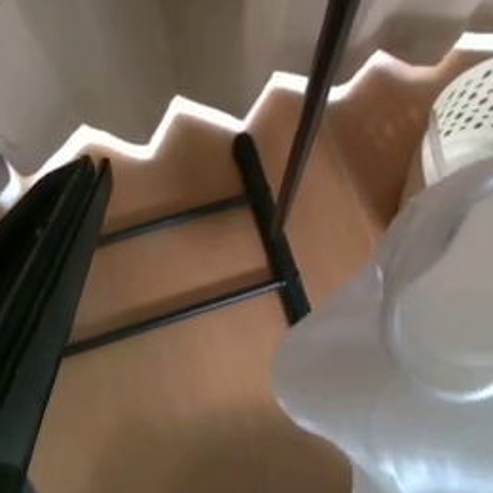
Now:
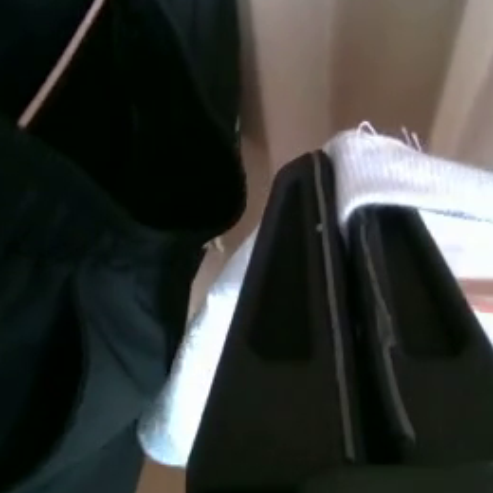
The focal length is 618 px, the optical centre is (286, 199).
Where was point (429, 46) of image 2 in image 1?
out of view
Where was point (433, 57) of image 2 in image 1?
out of view
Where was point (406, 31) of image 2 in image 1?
out of view
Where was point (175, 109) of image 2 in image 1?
out of view
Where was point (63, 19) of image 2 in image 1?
out of view
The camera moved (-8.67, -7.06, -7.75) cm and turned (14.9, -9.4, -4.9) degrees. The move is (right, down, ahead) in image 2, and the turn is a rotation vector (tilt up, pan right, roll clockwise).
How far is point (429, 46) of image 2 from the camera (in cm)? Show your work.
In image 1: out of view, so can't triangulate
Depth ≈ 64.9 cm
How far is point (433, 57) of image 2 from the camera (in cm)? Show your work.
In image 1: out of view, so can't triangulate
Depth ≈ 66.3 cm
